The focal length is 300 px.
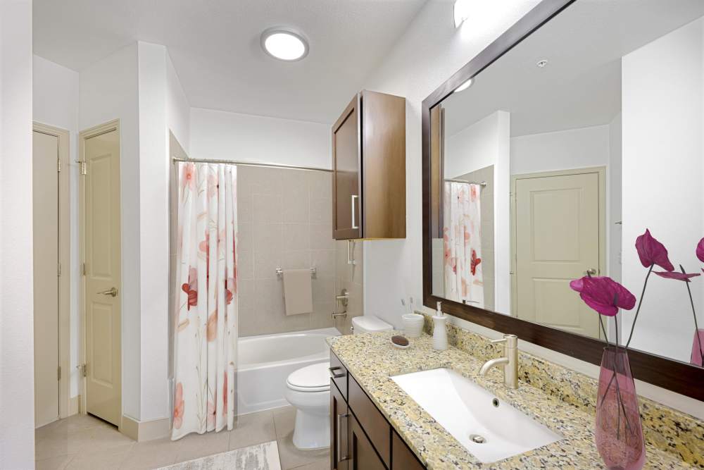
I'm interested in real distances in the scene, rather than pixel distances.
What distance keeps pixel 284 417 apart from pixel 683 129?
2.60m

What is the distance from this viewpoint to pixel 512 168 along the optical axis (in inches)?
41.1

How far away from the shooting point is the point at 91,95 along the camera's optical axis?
227 centimetres

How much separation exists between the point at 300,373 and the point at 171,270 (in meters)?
1.18

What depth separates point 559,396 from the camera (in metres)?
0.88

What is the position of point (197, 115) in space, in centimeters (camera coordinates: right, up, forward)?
(-150, 115, 294)

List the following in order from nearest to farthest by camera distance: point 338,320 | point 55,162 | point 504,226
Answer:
point 504,226 → point 55,162 → point 338,320

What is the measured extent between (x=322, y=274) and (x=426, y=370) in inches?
88.4

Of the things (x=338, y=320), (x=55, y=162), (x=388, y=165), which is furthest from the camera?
(x=338, y=320)

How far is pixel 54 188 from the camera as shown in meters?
2.26

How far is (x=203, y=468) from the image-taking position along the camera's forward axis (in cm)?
175

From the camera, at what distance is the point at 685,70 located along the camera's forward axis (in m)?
0.63

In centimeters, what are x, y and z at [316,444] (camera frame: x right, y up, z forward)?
(-23, -133, 193)

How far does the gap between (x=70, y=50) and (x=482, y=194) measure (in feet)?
9.22

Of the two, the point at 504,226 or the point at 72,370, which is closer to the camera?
the point at 504,226

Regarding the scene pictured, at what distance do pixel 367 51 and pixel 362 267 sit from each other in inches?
62.6

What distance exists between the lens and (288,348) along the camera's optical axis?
3.08m

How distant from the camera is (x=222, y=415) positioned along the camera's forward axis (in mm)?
2133

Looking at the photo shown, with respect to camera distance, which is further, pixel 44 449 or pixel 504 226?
pixel 44 449

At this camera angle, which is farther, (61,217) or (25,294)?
(61,217)

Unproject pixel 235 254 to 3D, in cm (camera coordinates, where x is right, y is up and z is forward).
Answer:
(-88, -15, 228)

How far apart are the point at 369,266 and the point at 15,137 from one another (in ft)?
6.47

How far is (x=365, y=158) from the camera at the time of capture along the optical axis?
66.9 inches
